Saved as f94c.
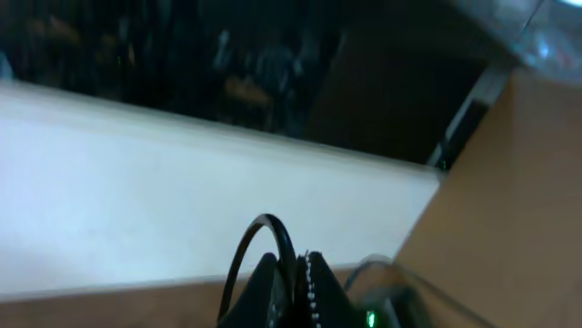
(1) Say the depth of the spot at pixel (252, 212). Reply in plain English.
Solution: 68.3 centimetres from the camera.
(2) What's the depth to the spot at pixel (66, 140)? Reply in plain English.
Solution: It's 44.0 centimetres away.
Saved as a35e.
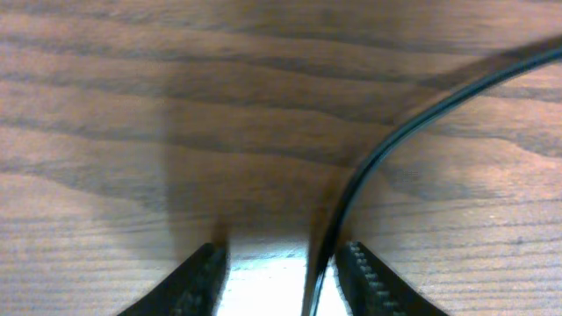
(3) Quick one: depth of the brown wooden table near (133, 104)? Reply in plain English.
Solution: 8.4 centimetres from the camera.
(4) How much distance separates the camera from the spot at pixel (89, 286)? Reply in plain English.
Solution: That's 9.6 centimetres.
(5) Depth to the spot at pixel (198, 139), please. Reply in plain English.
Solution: About 8.7 centimetres from the camera.
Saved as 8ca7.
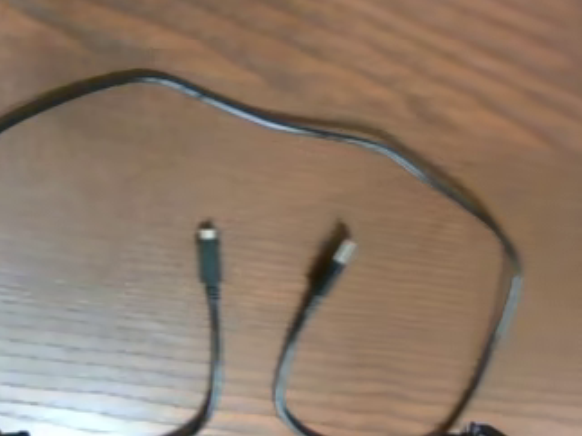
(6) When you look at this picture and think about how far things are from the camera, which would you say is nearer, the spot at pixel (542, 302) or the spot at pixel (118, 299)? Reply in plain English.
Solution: The spot at pixel (118, 299) is closest.
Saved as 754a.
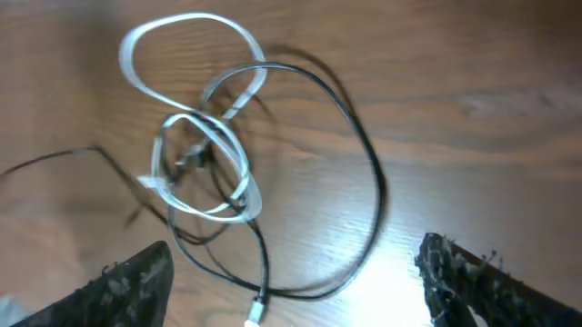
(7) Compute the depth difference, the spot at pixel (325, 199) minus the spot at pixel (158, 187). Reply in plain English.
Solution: -11.9 centimetres.
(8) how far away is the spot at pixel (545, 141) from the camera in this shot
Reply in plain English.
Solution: That's 17.6 centimetres.
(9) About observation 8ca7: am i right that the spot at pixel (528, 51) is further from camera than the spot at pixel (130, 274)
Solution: yes
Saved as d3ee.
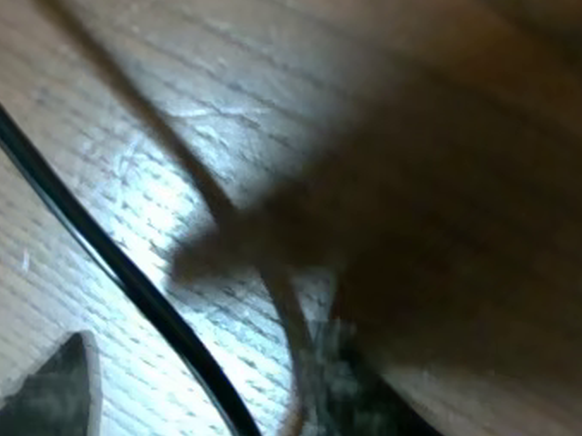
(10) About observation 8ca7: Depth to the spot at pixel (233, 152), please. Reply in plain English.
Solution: Looks like 28.9 centimetres.
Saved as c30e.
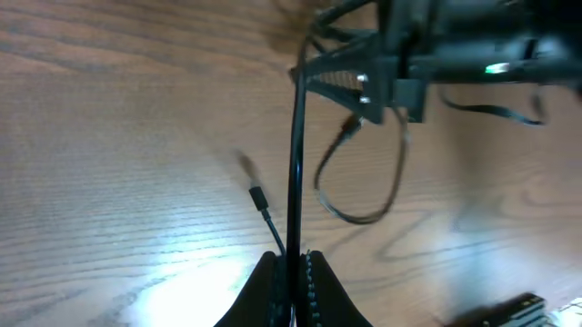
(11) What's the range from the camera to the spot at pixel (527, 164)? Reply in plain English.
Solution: 49.8 centimetres from the camera.
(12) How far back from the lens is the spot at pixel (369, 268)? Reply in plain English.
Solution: Looks like 38.0 centimetres.
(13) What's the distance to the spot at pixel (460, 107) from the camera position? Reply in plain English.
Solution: Close to 41.5 centimetres.
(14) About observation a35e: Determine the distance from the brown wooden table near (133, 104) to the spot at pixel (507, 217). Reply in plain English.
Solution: The distance is about 12.7 centimetres.
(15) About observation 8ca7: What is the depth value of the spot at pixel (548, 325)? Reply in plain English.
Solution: Around 38.3 centimetres.
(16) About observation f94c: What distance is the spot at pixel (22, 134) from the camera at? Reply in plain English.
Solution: I'd estimate 41.3 centimetres.
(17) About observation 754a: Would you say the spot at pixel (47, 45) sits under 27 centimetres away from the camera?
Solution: no
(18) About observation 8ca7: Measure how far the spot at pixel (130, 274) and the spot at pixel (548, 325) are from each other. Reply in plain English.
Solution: Around 26.6 centimetres.
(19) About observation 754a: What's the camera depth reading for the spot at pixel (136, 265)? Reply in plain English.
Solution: Close to 7.7 centimetres.
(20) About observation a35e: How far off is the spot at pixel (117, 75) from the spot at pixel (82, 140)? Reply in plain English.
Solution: It's about 2.3 centimetres.
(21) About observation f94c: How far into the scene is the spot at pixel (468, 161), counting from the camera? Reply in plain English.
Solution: I'd say 94.8 centimetres.
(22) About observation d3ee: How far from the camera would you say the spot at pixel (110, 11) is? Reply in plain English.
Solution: 9.2 centimetres from the camera.
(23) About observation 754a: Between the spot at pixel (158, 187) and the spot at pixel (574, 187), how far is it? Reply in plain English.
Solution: Looks like 39.3 centimetres.
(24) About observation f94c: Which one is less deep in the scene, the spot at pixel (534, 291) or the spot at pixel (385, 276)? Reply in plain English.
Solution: Should be the spot at pixel (534, 291).
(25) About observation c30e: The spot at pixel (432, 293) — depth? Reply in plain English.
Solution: The camera is 43.5 centimetres from the spot at pixel (432, 293).
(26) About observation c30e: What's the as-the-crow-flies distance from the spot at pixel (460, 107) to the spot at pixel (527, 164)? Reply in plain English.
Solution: About 20.0 centimetres apart.
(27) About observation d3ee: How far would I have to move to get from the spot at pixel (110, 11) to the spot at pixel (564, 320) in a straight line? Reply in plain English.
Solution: My estimate is 8.9 centimetres.
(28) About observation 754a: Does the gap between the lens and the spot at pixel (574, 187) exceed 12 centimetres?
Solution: yes
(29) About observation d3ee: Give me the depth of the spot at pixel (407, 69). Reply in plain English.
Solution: About 8.7 centimetres from the camera.
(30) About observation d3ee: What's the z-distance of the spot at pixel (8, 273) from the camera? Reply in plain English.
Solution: The depth is 11.7 centimetres.
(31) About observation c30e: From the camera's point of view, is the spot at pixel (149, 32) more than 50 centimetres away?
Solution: no
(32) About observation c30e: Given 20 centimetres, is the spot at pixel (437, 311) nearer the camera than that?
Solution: no
